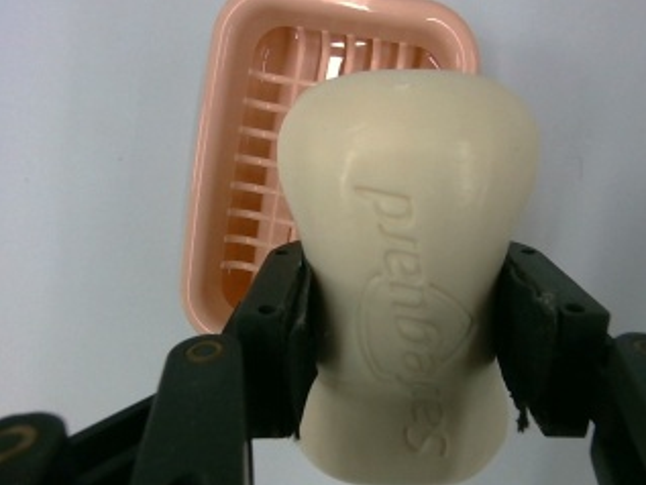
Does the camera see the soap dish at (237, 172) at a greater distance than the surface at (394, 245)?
Yes.

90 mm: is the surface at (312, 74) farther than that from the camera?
Yes.

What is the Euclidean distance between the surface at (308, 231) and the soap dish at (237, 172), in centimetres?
8.3 cm.

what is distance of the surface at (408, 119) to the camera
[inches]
2.9 in.

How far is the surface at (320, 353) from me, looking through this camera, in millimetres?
91 mm.

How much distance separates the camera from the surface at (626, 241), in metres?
0.150 m.

